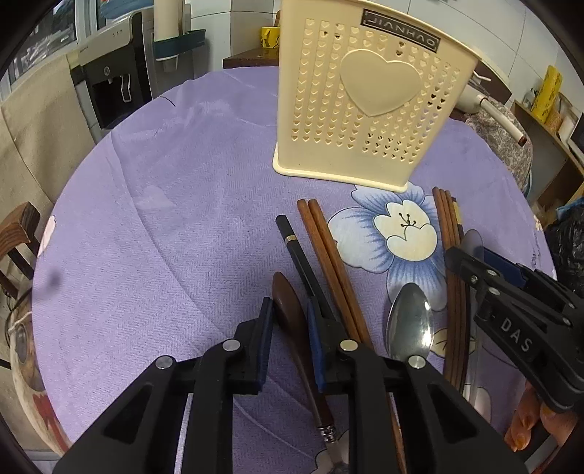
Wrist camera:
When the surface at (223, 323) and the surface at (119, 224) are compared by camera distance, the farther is the surface at (119, 224).
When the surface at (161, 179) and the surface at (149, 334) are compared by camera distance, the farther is the surface at (161, 179).
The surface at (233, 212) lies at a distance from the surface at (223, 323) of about 8.2 cm.
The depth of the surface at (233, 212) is 16.2 cm.
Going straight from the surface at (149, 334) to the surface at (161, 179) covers 13.7 cm.
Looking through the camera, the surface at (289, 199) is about 17.4 cm away.
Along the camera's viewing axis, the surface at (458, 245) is 16.2 cm out.
